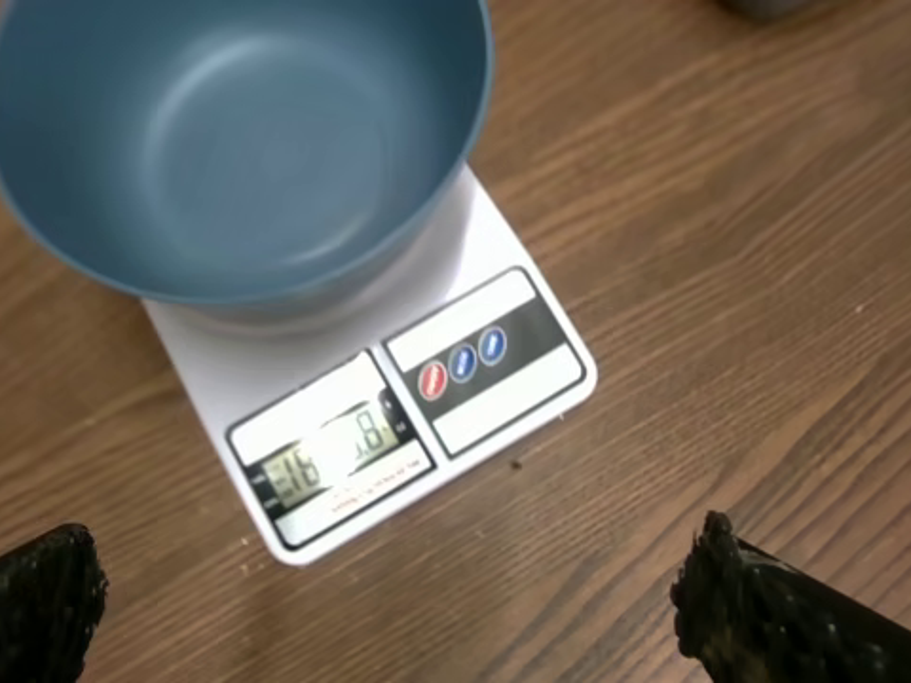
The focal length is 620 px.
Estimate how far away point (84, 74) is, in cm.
23.4
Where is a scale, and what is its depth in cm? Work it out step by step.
Pixel: (359, 399)
Endpoints: (211, 440), (538, 270)
Span in the image = sqrt((538 - 211)**2 + (440 - 270)**2) = 369 px
True span ~ 15.3 cm
Distance = focal length * true span / span in the image = 620 * 15.3 / 369 = 25.7 cm
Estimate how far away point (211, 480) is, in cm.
26.7
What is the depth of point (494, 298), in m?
0.260
